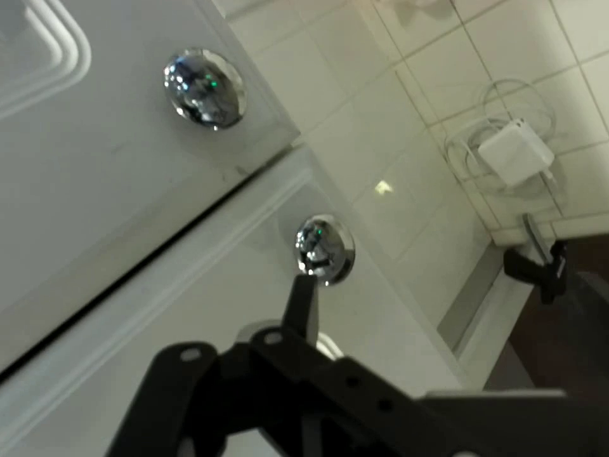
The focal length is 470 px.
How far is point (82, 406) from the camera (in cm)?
15.0
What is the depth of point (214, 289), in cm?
18.0
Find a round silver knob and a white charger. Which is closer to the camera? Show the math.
Round silver knob: pixel (203, 83), depth ≈ 17.2 cm
White charger: pixel (516, 156), depth ≈ 66.2 cm
Compare the depths: 17.2 < 66.2
Closer: round silver knob
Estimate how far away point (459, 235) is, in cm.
77.4
